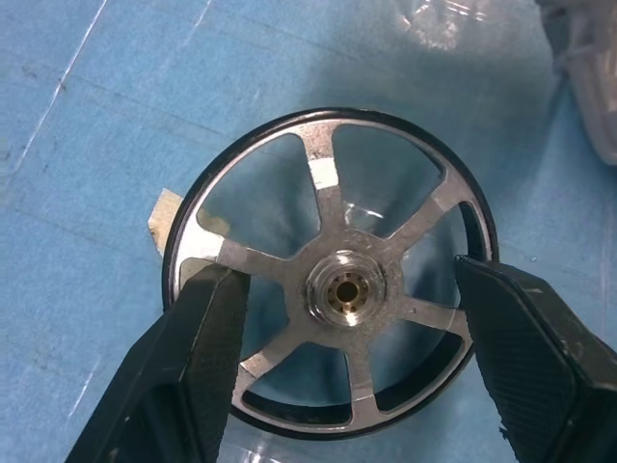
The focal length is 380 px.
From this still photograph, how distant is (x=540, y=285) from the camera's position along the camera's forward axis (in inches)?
2.98

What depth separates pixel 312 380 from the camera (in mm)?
112

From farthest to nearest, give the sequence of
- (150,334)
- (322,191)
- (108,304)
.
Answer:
(108,304), (322,191), (150,334)

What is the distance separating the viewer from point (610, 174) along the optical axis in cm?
12.7

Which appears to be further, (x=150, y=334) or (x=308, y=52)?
(x=308, y=52)

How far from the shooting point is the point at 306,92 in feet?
0.406

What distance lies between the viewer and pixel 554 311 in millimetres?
69

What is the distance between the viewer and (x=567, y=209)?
0.412 feet

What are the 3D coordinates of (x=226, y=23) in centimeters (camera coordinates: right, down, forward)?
(-2.8, -7.0, 12.5)

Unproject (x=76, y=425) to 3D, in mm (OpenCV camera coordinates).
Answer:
(-71, 58, 111)

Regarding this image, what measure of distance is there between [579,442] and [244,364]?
7.2 centimetres

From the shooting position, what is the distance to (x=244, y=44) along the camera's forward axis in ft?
0.408

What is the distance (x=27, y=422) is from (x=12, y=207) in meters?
0.066

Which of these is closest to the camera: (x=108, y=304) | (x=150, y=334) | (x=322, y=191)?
(x=150, y=334)

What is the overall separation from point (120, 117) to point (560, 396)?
136 millimetres

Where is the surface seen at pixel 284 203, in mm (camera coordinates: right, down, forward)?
(-8, -10, 120)

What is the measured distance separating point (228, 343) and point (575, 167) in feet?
0.414

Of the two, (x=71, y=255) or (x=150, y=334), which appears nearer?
(x=150, y=334)

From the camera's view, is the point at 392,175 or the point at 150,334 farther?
the point at 392,175

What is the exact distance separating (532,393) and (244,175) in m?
0.095

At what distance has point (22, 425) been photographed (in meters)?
0.111

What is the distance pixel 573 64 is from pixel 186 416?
0.131m

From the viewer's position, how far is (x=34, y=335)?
0.113 m
